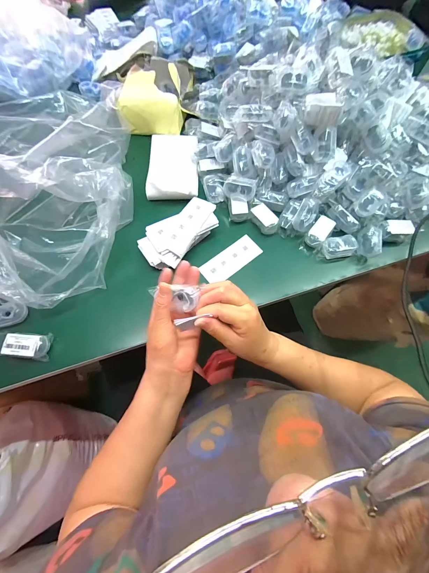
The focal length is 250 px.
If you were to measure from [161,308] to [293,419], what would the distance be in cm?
21.4

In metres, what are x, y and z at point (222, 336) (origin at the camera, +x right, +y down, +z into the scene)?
(0.010, 0.069, 0.351)

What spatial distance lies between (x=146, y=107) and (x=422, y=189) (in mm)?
614

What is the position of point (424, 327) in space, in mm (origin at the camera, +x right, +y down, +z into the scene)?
(734, 144, 883)

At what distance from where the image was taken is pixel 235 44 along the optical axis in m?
0.686

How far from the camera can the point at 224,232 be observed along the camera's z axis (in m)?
0.536

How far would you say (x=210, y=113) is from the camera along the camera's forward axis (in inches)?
24.96

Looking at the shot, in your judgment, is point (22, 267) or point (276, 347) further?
point (22, 267)

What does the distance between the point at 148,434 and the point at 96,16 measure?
1.274 metres

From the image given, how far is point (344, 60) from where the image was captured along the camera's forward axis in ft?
1.547

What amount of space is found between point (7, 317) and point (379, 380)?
2.029ft

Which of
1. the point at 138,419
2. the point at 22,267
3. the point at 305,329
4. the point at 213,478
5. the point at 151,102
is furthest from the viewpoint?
the point at 305,329

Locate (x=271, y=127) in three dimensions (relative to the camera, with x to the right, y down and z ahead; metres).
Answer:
(0.115, -0.319, 0.509)

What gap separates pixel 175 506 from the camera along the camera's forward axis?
23.2 cm

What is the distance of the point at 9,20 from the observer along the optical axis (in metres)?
0.686

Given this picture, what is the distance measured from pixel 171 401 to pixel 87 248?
31.4cm

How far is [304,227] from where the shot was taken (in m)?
0.504

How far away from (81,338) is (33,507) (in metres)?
0.425

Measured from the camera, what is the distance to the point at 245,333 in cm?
34.8

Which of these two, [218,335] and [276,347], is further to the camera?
[276,347]

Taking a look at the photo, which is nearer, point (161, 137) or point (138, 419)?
point (138, 419)

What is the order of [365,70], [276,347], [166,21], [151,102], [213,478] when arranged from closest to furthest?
[213,478] < [276,347] < [365,70] < [151,102] < [166,21]

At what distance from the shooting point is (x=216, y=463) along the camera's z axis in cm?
27.1
